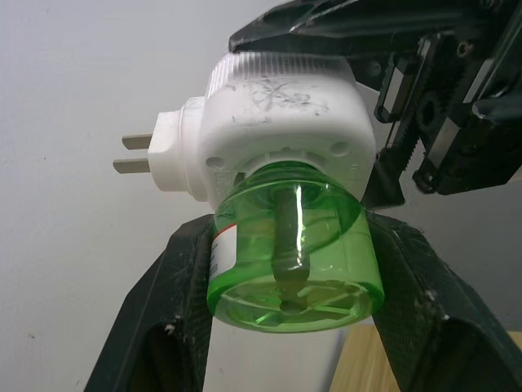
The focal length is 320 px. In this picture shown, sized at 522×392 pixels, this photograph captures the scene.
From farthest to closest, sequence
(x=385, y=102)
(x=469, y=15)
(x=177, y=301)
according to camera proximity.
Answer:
(x=385, y=102), (x=469, y=15), (x=177, y=301)

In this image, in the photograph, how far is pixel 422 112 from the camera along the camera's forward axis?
117 mm

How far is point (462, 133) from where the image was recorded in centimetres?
9.2

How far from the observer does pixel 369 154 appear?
8.4 cm

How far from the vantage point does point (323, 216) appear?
70 millimetres

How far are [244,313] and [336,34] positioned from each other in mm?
74

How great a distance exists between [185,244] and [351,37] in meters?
0.068

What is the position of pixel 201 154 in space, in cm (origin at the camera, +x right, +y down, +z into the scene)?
(-1.6, -1.1, 8.7)

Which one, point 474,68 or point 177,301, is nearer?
point 177,301

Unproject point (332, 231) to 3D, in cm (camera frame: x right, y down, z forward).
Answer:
(1.5, 0.8, 6.9)

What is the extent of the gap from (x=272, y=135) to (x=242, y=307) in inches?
1.70

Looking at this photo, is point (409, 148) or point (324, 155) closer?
point (324, 155)

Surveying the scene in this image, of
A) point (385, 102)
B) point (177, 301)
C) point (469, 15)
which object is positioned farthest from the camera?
point (385, 102)

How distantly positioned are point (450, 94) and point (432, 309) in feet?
0.256

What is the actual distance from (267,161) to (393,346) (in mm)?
53

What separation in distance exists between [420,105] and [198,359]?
109 millimetres

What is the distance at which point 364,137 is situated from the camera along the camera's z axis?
81mm

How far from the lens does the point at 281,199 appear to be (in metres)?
0.075

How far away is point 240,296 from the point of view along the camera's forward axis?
0.069 m

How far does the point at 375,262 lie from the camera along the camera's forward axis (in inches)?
2.75

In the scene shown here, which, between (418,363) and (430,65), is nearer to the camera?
(418,363)

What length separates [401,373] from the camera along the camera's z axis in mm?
68

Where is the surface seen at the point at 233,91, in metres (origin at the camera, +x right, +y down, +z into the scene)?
(-0.007, -0.026, 0.081)
